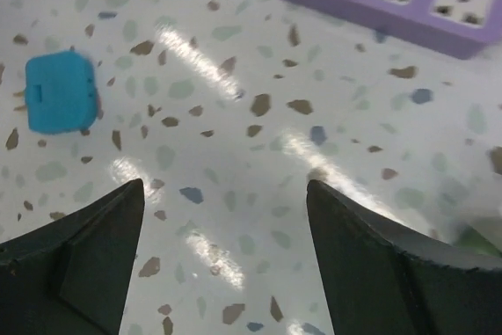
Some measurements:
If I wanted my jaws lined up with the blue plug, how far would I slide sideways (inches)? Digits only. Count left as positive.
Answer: 5
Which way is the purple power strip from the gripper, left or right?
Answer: right
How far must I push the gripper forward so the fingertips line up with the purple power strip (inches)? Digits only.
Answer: 6
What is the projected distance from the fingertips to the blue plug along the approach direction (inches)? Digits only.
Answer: 5
